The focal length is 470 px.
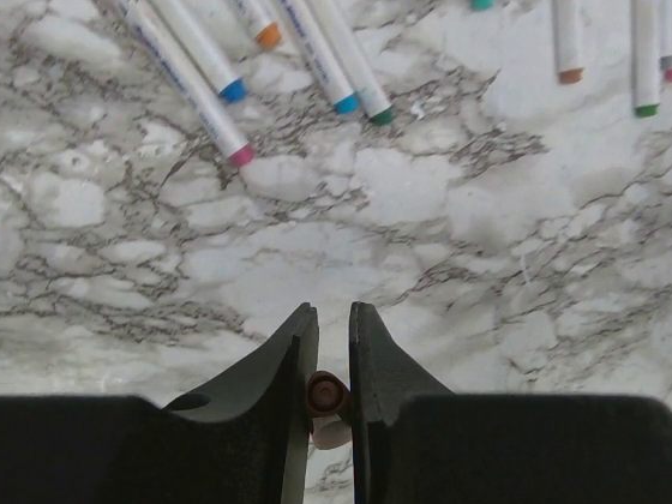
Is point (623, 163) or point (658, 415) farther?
point (623, 163)

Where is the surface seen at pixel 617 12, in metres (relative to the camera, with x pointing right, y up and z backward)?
(0.177, 0.151, -0.286)

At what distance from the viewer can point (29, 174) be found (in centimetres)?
20.3

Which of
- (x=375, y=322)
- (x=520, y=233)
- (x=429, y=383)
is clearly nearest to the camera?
(x=429, y=383)

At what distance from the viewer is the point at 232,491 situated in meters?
0.06

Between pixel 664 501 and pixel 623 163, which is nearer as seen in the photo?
pixel 664 501

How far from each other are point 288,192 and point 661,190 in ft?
0.87

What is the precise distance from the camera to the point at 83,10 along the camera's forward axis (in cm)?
20.1

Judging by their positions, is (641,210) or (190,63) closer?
(190,63)

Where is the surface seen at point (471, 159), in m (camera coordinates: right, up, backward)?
(0.078, 0.053, -0.267)

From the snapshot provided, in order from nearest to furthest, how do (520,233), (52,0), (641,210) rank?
1. (52,0)
2. (520,233)
3. (641,210)

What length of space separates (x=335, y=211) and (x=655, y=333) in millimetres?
264

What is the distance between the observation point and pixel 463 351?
28.2 centimetres

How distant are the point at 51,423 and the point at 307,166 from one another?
21.2 cm

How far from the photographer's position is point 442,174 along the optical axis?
26.2 centimetres

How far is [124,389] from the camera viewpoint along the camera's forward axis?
0.738 feet

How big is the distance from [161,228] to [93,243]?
2.9 centimetres

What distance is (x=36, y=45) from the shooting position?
198 millimetres

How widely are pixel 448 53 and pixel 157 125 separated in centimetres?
15.6

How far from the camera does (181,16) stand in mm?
204

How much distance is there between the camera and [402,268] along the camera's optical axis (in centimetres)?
26.2

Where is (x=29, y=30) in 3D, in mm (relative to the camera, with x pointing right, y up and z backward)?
(-125, 90, -197)

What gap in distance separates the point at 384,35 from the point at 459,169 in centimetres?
8.3
